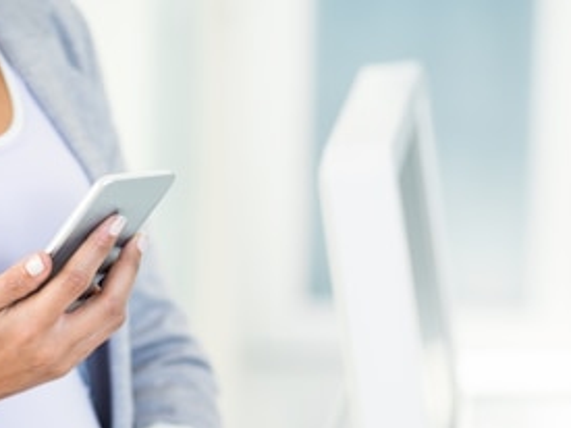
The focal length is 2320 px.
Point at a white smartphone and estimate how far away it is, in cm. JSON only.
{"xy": [104, 206], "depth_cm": 142.2}
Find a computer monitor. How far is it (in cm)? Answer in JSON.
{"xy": [393, 381], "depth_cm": 162.8}
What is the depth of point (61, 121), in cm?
167.7
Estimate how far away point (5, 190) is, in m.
1.582
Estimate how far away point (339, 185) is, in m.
1.590
